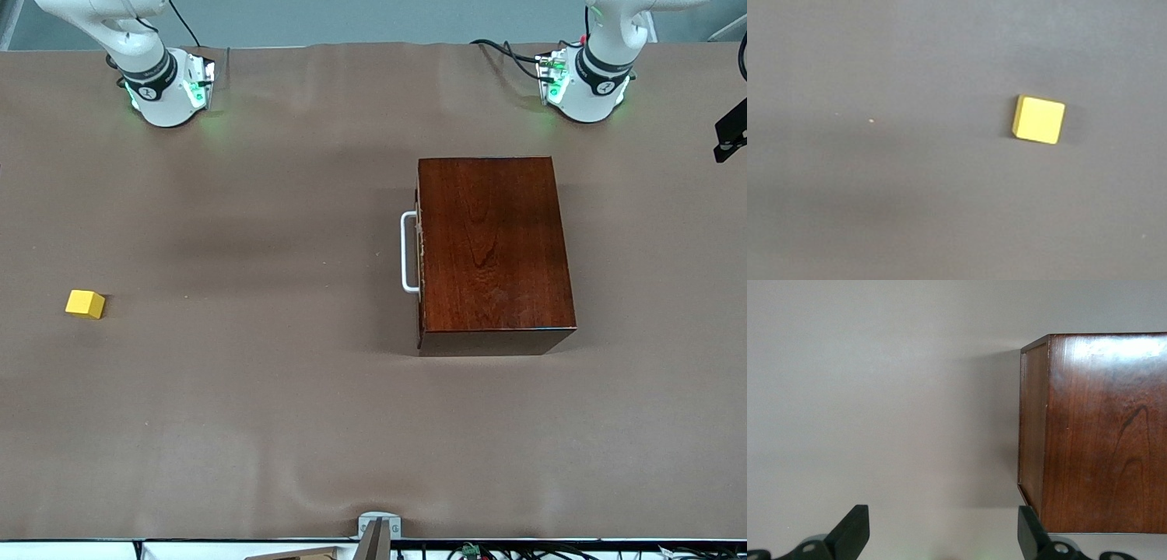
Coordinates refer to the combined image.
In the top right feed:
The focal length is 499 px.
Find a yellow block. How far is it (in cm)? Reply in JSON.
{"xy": [1039, 120], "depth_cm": 60.1}
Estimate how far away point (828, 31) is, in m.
0.63
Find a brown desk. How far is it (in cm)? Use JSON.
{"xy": [795, 18], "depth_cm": 62.6}
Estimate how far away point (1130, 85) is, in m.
0.63
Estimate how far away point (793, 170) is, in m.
0.66
